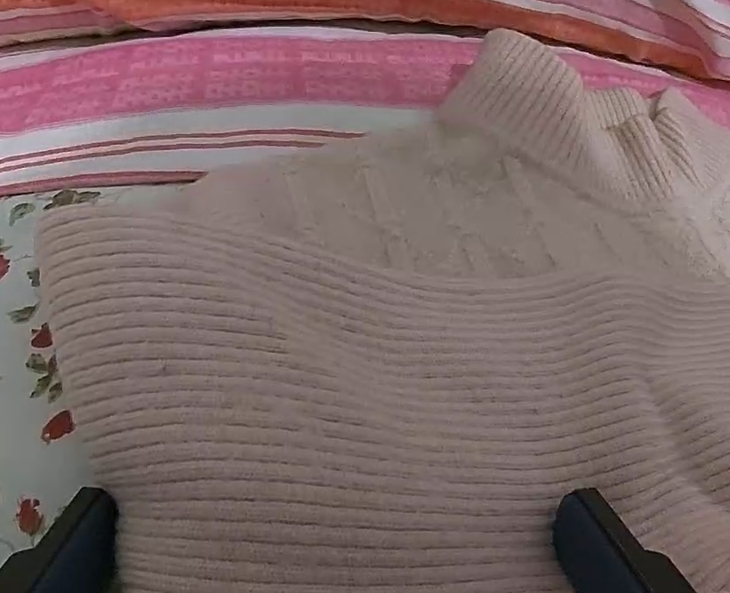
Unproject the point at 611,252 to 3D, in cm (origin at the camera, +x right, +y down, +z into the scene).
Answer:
(8.1, -1.6, 16.7)

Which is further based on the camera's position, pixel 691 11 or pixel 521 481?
pixel 691 11

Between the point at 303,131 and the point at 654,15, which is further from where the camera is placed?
the point at 654,15

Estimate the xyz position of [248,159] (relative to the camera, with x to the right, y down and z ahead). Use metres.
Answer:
(-0.041, -0.050, 0.191)

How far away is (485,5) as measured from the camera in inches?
9.41

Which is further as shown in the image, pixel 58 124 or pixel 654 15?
pixel 654 15

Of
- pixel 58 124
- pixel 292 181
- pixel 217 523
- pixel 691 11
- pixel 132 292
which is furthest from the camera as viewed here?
pixel 691 11

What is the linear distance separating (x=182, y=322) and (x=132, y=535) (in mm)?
45

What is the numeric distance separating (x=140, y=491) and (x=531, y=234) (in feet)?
0.44

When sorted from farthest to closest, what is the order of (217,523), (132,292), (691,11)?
(691,11), (132,292), (217,523)

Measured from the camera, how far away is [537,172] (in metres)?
0.19

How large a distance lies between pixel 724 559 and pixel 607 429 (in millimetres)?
44

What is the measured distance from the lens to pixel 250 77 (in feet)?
0.71

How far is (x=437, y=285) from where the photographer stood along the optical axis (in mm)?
146

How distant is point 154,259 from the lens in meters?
0.12

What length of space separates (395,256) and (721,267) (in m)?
0.12

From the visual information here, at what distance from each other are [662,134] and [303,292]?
0.19m

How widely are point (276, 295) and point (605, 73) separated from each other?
0.751 feet

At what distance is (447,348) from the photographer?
13.1 centimetres

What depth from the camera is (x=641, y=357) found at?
13.5cm

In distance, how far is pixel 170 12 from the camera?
8.84 inches

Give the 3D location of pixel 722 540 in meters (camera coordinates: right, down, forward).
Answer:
(0.086, 0.055, 0.100)

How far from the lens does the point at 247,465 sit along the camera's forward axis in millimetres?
94
